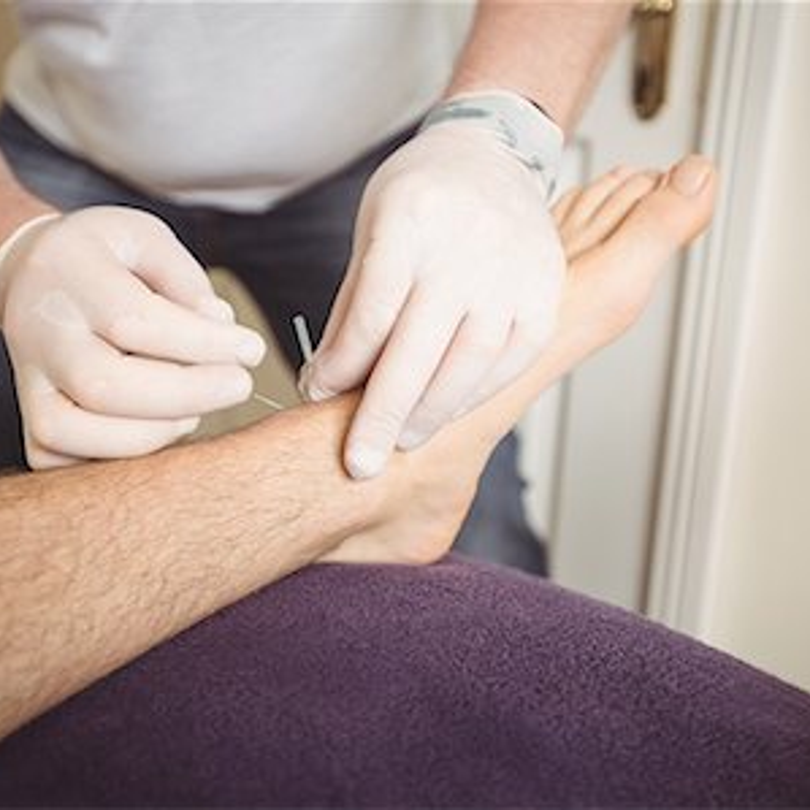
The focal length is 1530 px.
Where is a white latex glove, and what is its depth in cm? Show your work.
Pixel: (437, 291)
Opposite edges: (361, 478), (499, 142)
Size in pixels = sqrt((499 - 361)^2 + (478 - 142)^2) = 363 px
Real size: about 16.8 cm
Distance = focal length * real size / size in pixels = 1530 * 16.8 / 363 = 70.8 cm
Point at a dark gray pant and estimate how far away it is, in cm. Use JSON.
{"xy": [253, 247], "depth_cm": 95.1}
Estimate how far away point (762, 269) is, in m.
0.97
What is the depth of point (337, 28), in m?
0.86
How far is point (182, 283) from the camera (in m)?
0.71
